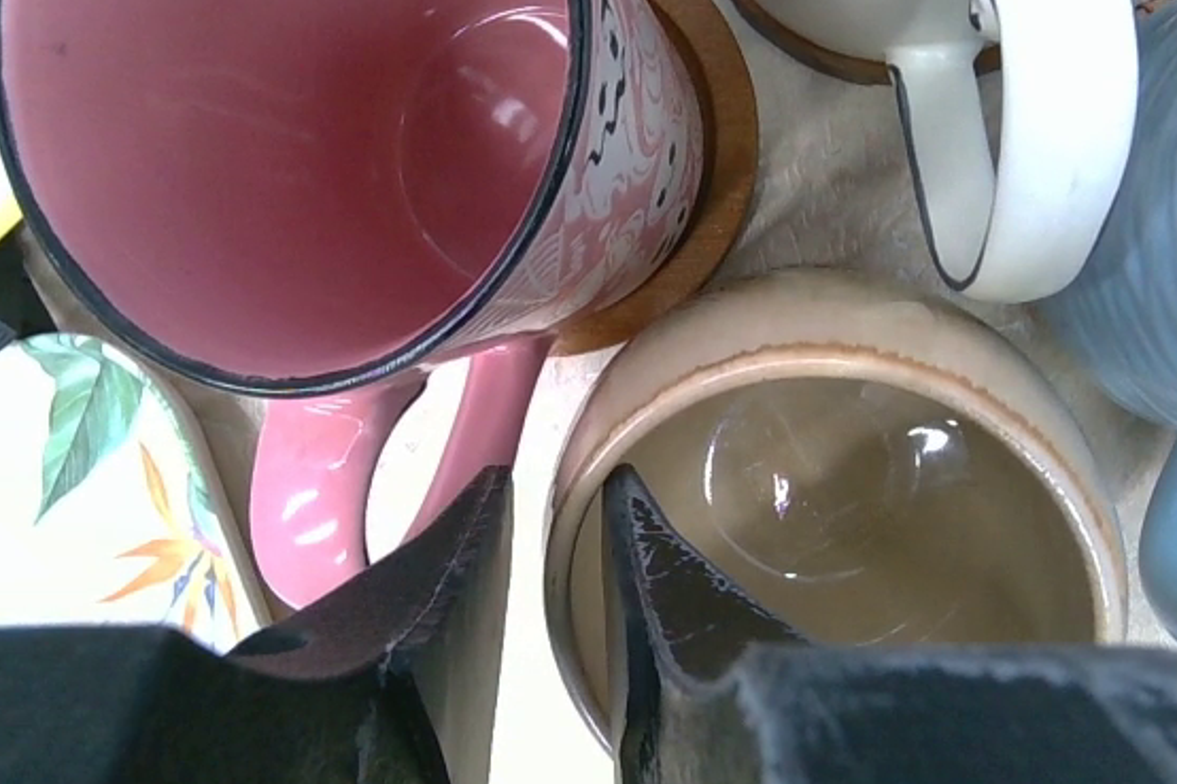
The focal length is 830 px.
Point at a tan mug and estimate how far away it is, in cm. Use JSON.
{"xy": [850, 442], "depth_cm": 19.3}
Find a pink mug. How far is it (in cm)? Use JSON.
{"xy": [402, 49], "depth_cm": 19.7}
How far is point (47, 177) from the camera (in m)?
0.113
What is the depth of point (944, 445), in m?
0.181
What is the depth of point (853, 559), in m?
0.191
